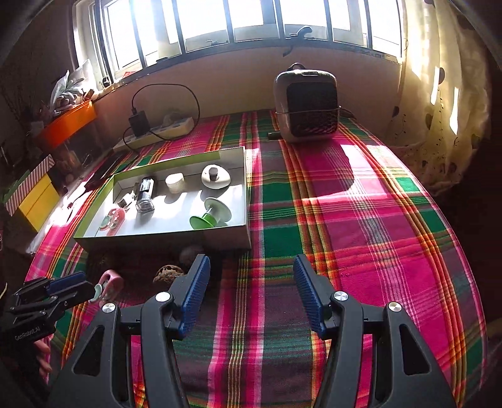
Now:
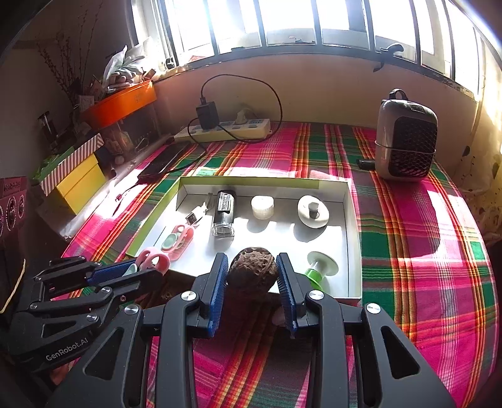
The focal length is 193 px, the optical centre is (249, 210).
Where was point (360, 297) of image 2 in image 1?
[243, 223]
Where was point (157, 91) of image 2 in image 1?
[96, 109]
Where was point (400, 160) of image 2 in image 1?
[300, 121]
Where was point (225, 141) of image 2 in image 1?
[154, 143]
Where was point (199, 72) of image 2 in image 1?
[130, 86]
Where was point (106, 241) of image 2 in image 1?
[63, 242]
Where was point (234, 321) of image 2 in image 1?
[153, 271]
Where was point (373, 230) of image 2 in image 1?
[274, 181]
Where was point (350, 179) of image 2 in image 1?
[257, 149]
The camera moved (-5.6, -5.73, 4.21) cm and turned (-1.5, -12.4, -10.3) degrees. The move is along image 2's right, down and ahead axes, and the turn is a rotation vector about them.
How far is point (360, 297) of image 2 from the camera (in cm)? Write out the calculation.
In image 1: (243, 223)
Lens distortion: too large to triangulate
Estimated depth ≈ 11.9 cm
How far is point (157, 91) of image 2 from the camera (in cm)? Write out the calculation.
In image 1: (96, 109)
Lens distortion: too large to triangulate
Estimated depth ≈ 50.5 cm
